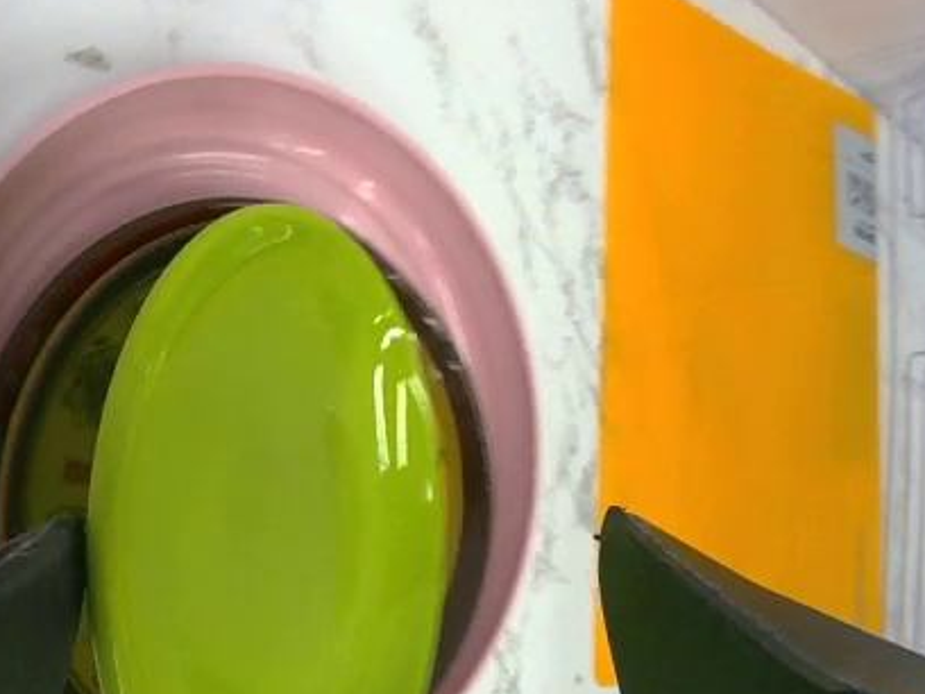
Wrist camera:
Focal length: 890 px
How far is the pink plate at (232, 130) from the end of the gripper fingers? Roughly is fine.

139 mm

